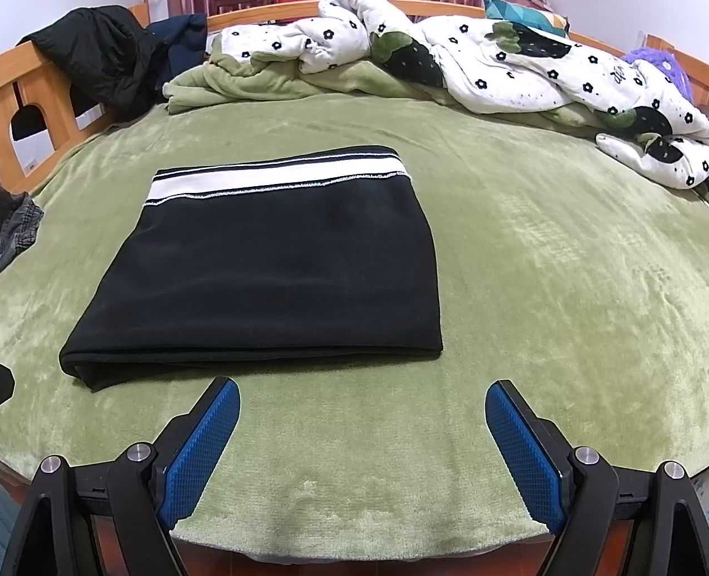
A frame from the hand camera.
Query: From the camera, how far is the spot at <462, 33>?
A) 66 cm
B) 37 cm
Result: A
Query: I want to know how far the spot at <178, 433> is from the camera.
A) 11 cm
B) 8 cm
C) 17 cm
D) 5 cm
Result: B
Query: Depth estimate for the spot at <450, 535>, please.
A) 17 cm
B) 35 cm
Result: A
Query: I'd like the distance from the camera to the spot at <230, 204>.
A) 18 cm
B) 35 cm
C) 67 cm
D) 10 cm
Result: B
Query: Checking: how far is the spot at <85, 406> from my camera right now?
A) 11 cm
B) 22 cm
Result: B
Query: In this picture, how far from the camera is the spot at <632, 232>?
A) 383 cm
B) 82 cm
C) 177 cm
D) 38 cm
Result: D
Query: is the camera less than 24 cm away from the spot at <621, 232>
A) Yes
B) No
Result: B
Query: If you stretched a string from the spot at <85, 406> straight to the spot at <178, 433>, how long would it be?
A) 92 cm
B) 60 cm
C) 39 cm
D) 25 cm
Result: D
